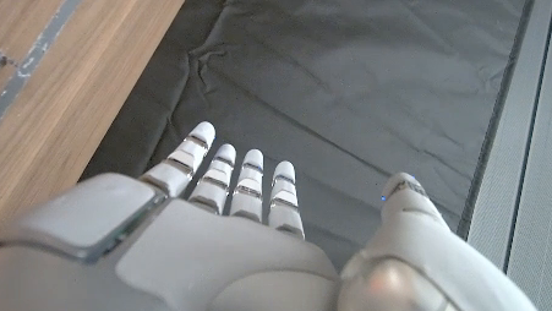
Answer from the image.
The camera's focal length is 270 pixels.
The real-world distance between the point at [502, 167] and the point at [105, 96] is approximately 167.3 centimeters.
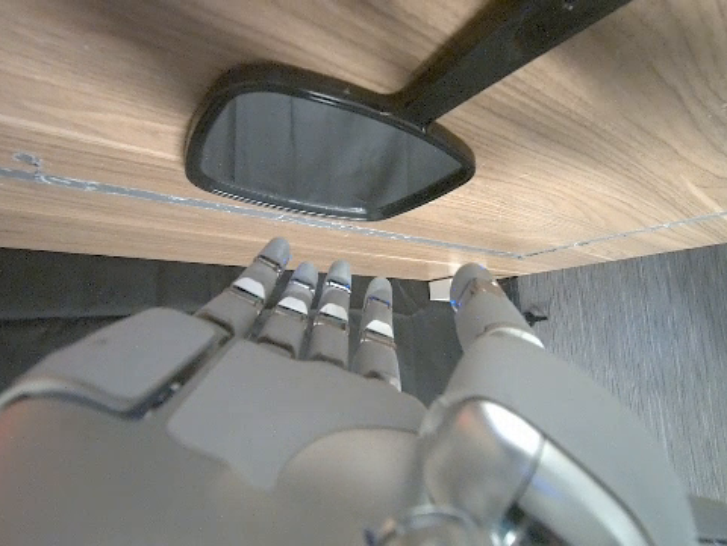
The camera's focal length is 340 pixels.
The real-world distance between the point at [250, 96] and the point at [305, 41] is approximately 3.9 centimeters.
